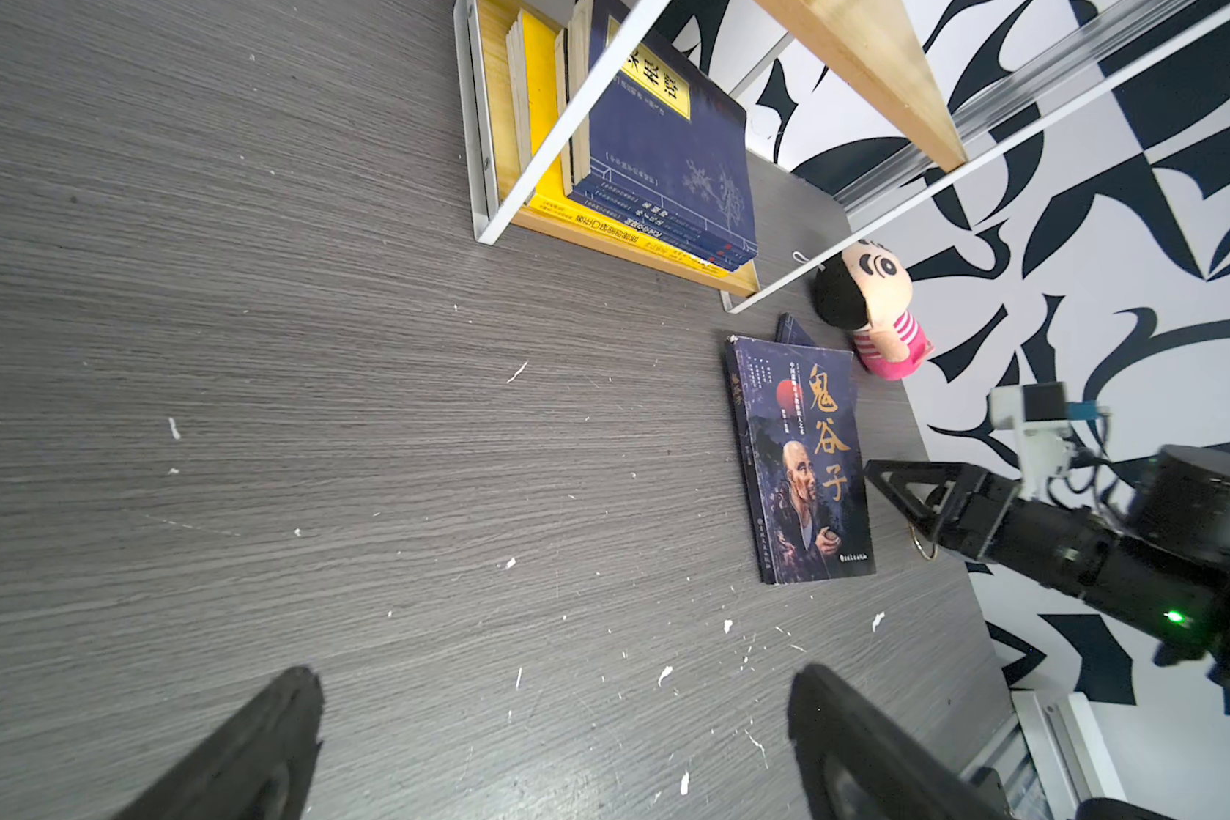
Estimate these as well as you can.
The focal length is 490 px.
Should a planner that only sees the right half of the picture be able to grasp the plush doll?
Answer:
Yes.
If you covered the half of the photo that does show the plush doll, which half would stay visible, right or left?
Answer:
Left.
